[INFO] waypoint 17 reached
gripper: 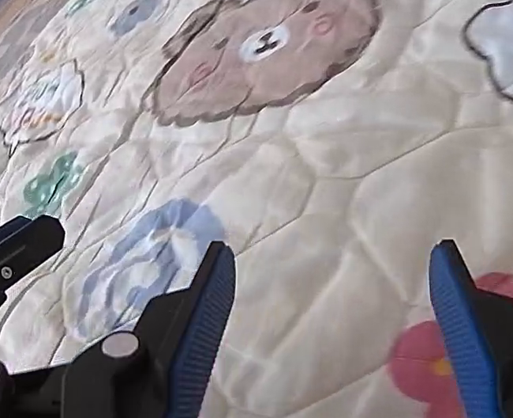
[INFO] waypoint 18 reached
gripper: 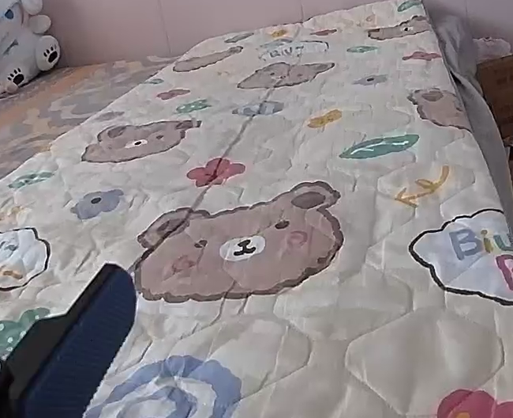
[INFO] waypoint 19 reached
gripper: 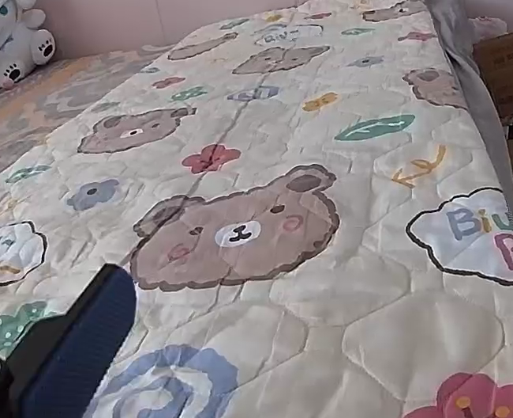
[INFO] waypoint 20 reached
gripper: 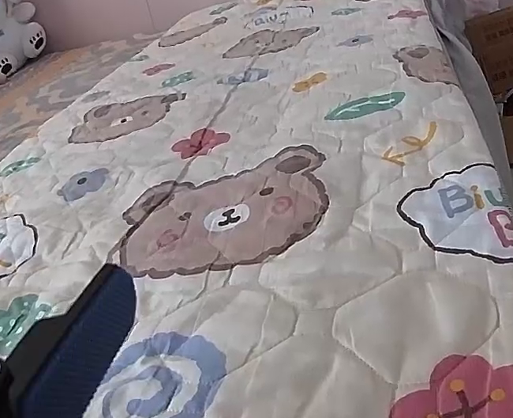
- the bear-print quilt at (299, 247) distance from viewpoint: 0.409 metres.
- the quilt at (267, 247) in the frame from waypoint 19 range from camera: 0.455 metres.
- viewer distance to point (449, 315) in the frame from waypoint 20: 0.301 metres.
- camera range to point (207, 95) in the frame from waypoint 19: 0.964 metres.
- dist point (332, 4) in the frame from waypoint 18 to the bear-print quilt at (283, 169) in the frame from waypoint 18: 1.211 metres.
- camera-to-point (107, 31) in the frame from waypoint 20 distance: 1.982 metres.
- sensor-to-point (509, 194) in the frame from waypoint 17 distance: 0.214 metres.
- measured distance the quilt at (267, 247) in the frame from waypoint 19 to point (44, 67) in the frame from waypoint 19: 2.081 metres.
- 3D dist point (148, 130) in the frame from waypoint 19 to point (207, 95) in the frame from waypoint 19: 0.167 metres.
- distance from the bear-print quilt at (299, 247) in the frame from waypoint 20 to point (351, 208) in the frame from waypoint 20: 0.065 metres.
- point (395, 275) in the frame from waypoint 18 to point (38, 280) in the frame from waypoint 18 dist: 0.392 metres.
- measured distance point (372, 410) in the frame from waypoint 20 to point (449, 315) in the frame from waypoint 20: 0.088 metres.
